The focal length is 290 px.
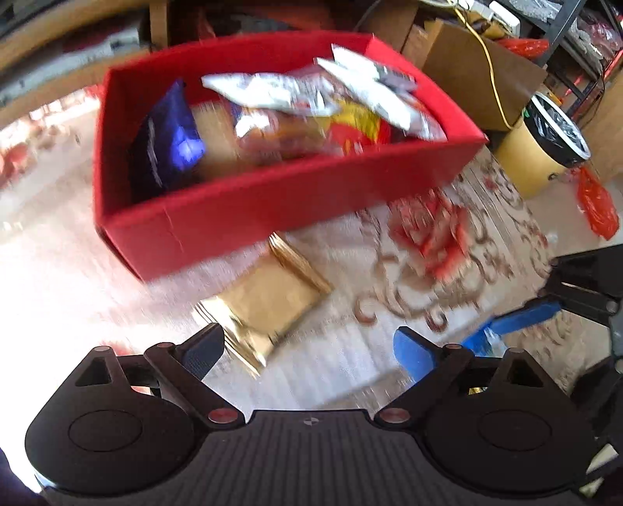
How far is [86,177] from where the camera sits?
0.19 m

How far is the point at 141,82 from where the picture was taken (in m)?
0.19

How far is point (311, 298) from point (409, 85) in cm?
22.2

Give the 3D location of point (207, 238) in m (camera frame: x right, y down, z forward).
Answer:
(-0.058, -0.013, 0.155)

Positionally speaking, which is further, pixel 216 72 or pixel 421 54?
pixel 421 54

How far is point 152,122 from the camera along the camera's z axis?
177mm

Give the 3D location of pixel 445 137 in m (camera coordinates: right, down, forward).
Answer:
(0.122, -0.113, 0.227)

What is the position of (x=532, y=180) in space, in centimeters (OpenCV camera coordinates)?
(64.2, -23.9, 64.0)

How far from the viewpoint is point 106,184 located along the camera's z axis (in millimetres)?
122

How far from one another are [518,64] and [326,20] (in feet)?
1.39

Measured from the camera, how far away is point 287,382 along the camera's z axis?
0.16m

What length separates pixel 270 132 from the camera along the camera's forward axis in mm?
160

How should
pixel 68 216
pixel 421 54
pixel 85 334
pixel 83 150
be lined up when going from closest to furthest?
pixel 85 334
pixel 68 216
pixel 83 150
pixel 421 54

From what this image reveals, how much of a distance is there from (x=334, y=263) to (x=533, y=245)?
245 mm

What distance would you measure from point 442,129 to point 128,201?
0.27m

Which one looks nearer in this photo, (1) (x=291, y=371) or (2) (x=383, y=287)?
(1) (x=291, y=371)

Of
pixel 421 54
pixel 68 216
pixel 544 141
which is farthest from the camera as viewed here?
pixel 544 141

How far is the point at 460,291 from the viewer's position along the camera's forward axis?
0.21 metres

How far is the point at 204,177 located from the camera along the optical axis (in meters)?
0.18

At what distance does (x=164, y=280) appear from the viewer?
16.9 centimetres

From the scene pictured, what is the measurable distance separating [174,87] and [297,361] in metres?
0.21

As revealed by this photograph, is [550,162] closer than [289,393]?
No

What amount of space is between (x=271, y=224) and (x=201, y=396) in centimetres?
12.3
